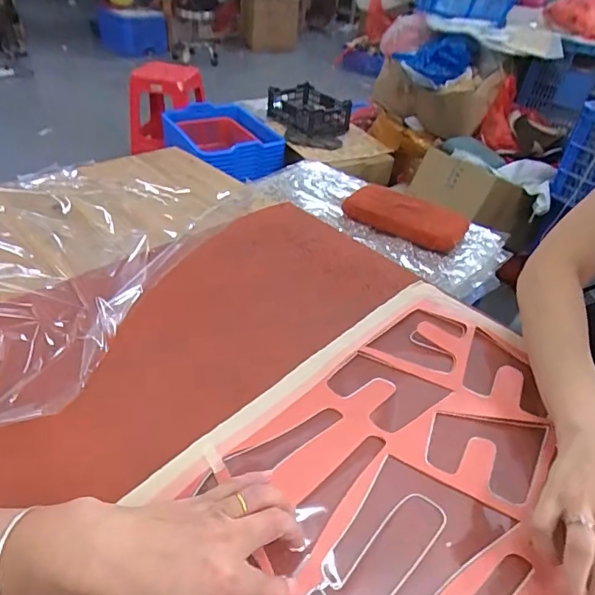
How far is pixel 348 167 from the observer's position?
1914 millimetres

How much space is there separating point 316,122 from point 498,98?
2.472 feet

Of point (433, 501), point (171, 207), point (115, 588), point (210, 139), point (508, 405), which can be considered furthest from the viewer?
point (210, 139)

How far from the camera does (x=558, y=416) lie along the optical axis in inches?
17.30

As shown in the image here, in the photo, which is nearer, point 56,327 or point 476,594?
point 476,594

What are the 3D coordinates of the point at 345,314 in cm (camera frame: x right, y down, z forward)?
(6.1, 2.2, 58.1)

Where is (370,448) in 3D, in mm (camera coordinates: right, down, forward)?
(69, 142, 437)

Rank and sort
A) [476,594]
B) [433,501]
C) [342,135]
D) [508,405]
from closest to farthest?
[476,594]
[433,501]
[508,405]
[342,135]

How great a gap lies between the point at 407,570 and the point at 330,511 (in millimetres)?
72

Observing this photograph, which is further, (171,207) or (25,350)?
(171,207)

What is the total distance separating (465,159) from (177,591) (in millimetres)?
1634

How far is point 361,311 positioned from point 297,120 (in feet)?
5.567

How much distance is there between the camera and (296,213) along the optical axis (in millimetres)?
786

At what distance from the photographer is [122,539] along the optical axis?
0.908ft

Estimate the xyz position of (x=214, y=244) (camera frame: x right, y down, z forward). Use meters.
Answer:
(-0.110, -0.070, 0.612)

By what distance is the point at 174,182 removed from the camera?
881 mm

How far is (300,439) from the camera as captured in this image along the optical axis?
17.22 inches

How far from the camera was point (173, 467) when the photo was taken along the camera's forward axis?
40.4 cm

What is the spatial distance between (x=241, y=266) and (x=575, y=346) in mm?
398

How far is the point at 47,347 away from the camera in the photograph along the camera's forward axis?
510mm

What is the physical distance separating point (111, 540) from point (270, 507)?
0.346ft

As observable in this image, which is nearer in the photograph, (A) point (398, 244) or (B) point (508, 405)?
(B) point (508, 405)

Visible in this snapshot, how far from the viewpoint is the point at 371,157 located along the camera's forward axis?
1.923 metres
